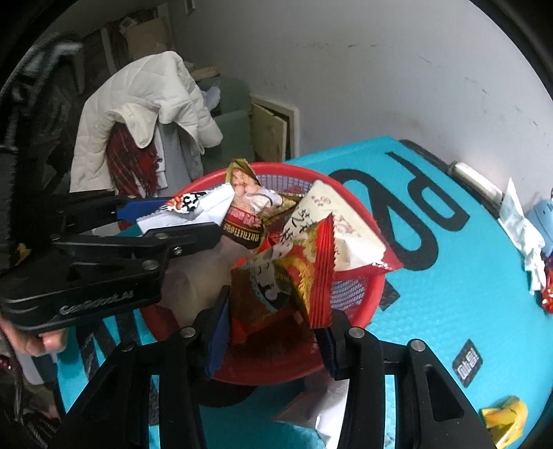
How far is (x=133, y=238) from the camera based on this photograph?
0.284 ft

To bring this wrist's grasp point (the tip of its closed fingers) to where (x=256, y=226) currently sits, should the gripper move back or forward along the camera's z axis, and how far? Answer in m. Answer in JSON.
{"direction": "forward", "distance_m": 0.028}

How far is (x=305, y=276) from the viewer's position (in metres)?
0.081

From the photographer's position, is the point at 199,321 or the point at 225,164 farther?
the point at 225,164

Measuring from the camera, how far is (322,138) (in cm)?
65.3

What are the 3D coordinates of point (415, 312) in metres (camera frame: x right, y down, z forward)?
(0.127, 0.067, 0.149)

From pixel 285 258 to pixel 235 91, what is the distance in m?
1.077

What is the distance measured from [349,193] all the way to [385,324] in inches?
4.42

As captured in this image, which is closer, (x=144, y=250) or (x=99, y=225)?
(x=144, y=250)

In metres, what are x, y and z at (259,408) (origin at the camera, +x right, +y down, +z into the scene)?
(-0.009, 0.124, 0.116)

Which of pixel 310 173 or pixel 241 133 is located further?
pixel 241 133

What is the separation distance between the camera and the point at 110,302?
6.1 cm

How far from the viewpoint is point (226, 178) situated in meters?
0.177

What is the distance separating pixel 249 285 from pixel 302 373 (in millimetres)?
52

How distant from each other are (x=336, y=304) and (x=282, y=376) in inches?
2.25

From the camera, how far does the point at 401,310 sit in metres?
0.152

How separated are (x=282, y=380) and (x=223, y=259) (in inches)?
3.30

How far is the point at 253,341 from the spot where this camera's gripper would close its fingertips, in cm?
3.2

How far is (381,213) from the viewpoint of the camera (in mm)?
221

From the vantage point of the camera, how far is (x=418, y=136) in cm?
35.1

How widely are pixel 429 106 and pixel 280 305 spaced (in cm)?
48.0

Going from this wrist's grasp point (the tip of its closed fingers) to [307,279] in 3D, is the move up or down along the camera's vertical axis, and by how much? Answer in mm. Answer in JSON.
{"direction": "up", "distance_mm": 20}

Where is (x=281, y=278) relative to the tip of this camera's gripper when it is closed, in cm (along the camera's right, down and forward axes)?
(0.2, -2.0, -4.6)

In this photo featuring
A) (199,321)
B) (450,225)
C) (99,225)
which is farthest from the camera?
(450,225)

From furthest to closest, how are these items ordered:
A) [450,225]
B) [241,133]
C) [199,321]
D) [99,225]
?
[241,133] > [450,225] > [99,225] > [199,321]

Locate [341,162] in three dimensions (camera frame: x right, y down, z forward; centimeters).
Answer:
(9.9, -10.5, 28.2)

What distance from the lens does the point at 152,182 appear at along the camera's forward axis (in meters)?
0.563
